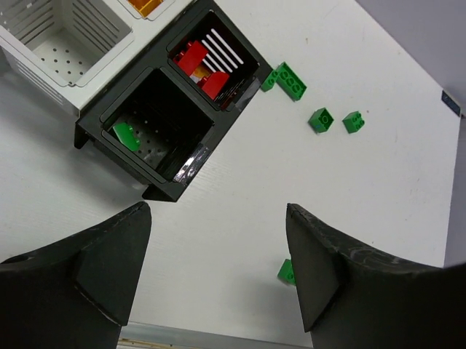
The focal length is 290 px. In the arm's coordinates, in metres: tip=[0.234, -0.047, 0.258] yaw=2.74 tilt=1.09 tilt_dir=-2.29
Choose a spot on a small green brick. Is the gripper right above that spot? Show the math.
Small green brick: pixel (288, 80)
Where the gripper would land: (123, 208)
Offset right in the image ≈ 0.258 m
Offset up in the image ≈ 0.221 m
Image right, in the arm's axes = (cos(yaw), sin(yaw)) = (cos(2.74), sin(2.74)) = (-0.920, 0.391)
Image up, in the arm's axes = (-sin(yaw), cos(yaw)) = (-0.391, -0.920)
Move = offset right × image right + offset up × image up = 0.258 × (-0.920, 0.391) + 0.221 × (-0.391, -0.920) = (-0.324, -0.102) m
Goal = tip + move = (0.234, -0.047) + (-0.324, -0.102) = (-0.090, -0.149) m
Distance to move = √((-0.324)² + (-0.102)²) = 0.340 m
Lined up (within 0.02 m)? 0.340 ≥ 0.02, so no
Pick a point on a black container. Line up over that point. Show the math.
Black container: pixel (180, 125)
Where the gripper would land: (123, 208)
Offset right in the image ≈ 0.045 m
Offset up in the image ≈ 0.098 m
Image right, in the arm's axes = (cos(yaw), sin(yaw)) = (cos(2.74), sin(2.74)) = (-0.920, 0.391)
Image up, in the arm's axes = (-sin(yaw), cos(yaw)) = (-0.391, -0.920)
Move = offset right × image right + offset up × image up = 0.045 × (-0.920, 0.391) + 0.098 × (-0.391, -0.920) = (-0.080, -0.073) m
Goal = tip + move = (0.234, -0.047) + (-0.080, -0.073) = (0.154, -0.120) m
Distance to move = √((-0.080)² + (-0.073)²) = 0.108 m
Lined up before moving (within 0.02 m)? 0.108 ≥ 0.02, so no
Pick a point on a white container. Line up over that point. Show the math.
White container: pixel (68, 46)
Where the gripper would land: (123, 208)
Offset right in the image ≈ -0.074 m
Offset up in the image ≈ 0.182 m
Image right, in the arm's axes = (cos(yaw), sin(yaw)) = (cos(2.74), sin(2.74)) = (-0.920, 0.391)
Image up, in the arm's axes = (-sin(yaw), cos(yaw)) = (-0.391, -0.920)
Move = offset right × image right + offset up × image up = -0.074 × (-0.920, 0.391) + 0.182 × (-0.391, -0.920) = (-0.003, -0.196) m
Goal = tip + move = (0.234, -0.047) + (-0.003, -0.196) = (0.231, -0.243) m
Distance to move = √((-0.003)² + (-0.196)²) = 0.196 m
Lined up before moving (within 0.02 m)? 0.196 ≥ 0.02, so no
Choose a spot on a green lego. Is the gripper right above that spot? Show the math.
Green lego: pixel (321, 120)
Where the gripper would land: (123, 208)
Offset right in the image ≈ 0.327 m
Offset up in the image ≈ 0.159 m
Image right, in the arm's axes = (cos(yaw), sin(yaw)) = (cos(2.74), sin(2.74)) = (-0.920, 0.391)
Image up, in the arm's axes = (-sin(yaw), cos(yaw)) = (-0.391, -0.920)
Move = offset right × image right + offset up × image up = 0.327 × (-0.920, 0.391) + 0.159 × (-0.391, -0.920) = (-0.363, -0.018) m
Goal = tip + move = (0.234, -0.047) + (-0.363, -0.018) = (-0.129, -0.065) m
Distance to move = √((-0.363)² + (-0.018)²) = 0.363 m
Lined up (within 0.02 m)? 0.363 ≥ 0.02, so no
